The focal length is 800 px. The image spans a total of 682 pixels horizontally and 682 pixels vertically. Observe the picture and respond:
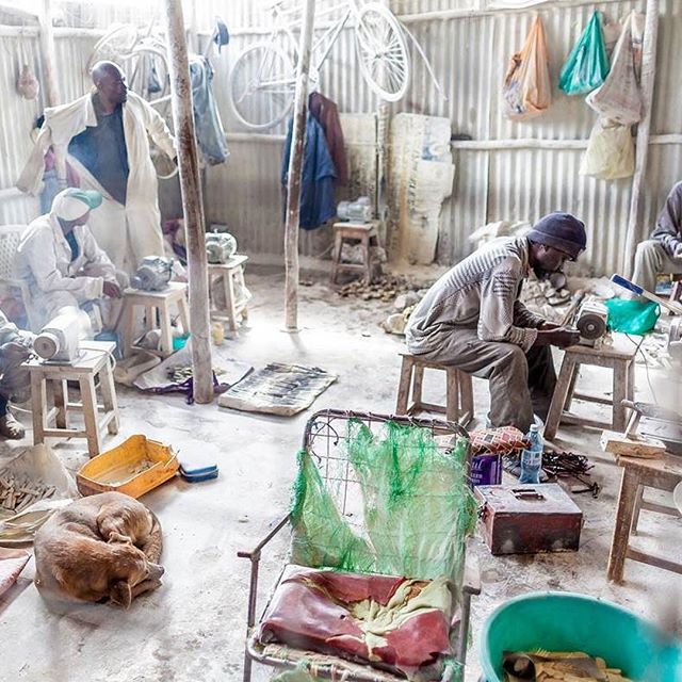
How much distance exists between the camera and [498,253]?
4668mm

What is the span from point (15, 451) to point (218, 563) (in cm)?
181

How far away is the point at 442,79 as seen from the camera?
28.0ft

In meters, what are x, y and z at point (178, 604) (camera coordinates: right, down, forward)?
(-0.70, 1.13, 3.44)

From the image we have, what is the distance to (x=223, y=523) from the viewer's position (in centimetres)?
410

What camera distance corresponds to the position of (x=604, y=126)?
25.3 feet

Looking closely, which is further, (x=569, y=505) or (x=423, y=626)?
(x=569, y=505)

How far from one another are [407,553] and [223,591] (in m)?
1.01

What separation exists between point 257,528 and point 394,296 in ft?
15.5

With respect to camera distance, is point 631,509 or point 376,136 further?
point 376,136

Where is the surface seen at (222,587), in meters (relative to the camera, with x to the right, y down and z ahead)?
(-0.53, 1.10, 3.57)

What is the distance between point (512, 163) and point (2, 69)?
16.3 ft

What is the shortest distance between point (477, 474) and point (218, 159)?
5.66 metres

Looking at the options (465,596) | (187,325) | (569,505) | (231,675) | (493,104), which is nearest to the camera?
(465,596)

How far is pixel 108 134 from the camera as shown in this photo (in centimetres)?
650

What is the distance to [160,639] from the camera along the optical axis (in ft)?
10.6

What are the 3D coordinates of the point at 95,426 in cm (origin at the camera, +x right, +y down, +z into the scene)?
(-144, 50, 471)

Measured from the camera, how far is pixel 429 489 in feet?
9.64

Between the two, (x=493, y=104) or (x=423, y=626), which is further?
(x=493, y=104)

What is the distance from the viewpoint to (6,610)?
11.2 ft

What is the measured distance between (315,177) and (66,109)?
10.3 feet

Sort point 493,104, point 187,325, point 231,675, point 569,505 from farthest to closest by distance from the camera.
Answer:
point 493,104, point 187,325, point 569,505, point 231,675

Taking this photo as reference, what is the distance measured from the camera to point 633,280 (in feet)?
24.3
